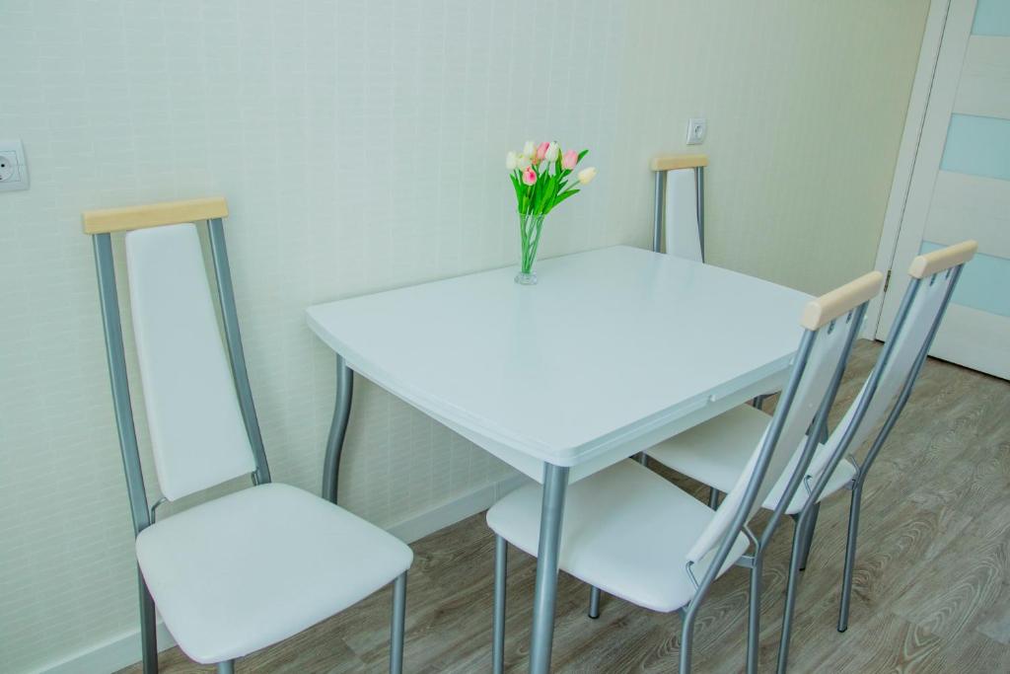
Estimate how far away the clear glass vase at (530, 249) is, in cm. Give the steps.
Endpoints: (532, 214), (523, 284)
True span ≈ 17.3 cm
Span in pixels = √((532 − 523)² + (284 − 214)²) = 71 px
Focal length ≈ 850 px
Depth = focal length × true span / span in pixels = 850 × 17.3 / 71 = 207.1 cm
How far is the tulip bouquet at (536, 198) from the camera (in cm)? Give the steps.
Endpoints: (522, 147), (534, 280)
True span ≈ 31.2 cm
Span in pixels = √((534 − 522)² + (280 − 147)²) = 134 px
Depth = focal length × true span / span in pixels = 850 × 31.2 / 134 = 197.9 cm
